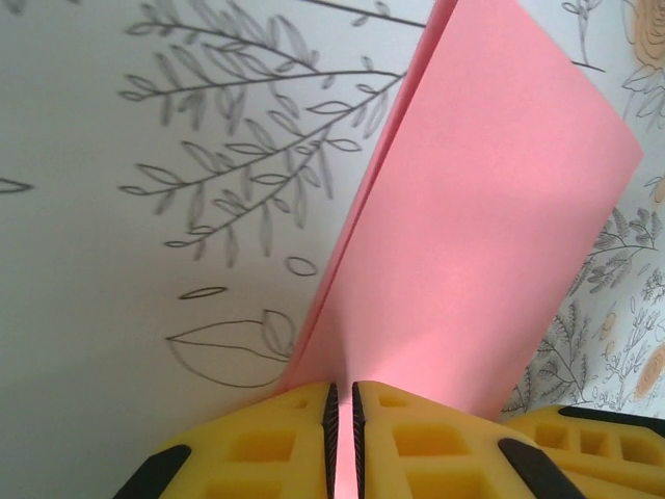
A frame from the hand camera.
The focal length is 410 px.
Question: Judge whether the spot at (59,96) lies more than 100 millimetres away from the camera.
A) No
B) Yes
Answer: A)

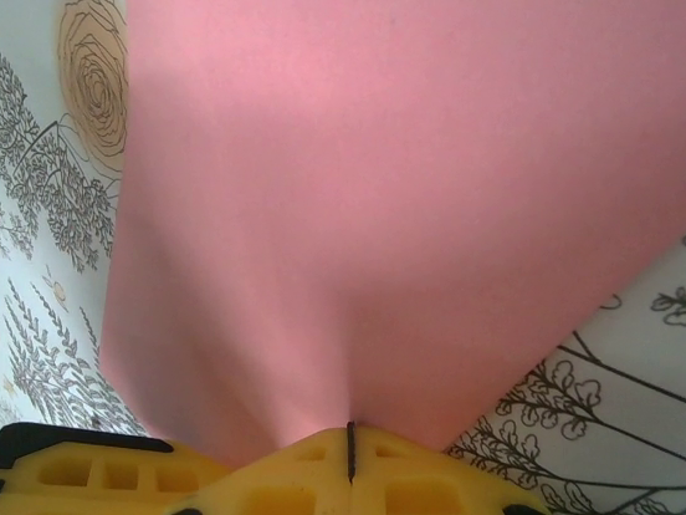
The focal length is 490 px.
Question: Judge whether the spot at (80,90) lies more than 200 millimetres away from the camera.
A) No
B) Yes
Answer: A)

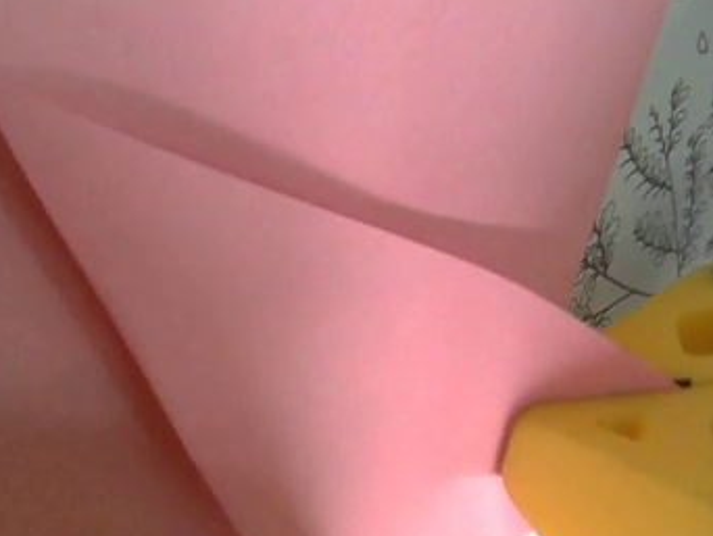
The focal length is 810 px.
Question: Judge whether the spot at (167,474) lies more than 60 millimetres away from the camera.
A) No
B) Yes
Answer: B)

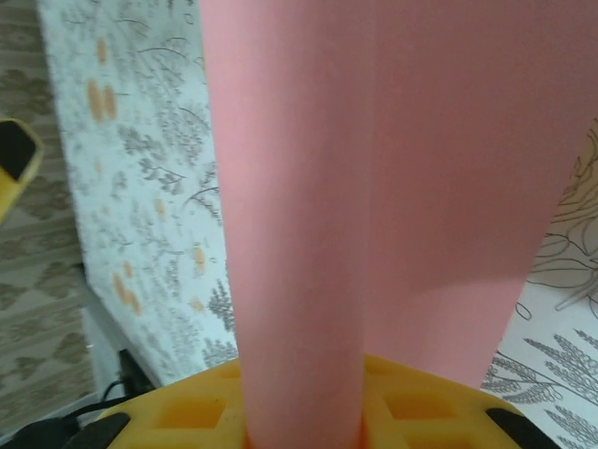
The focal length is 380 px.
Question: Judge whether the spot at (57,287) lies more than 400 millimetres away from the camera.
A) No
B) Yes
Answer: B)

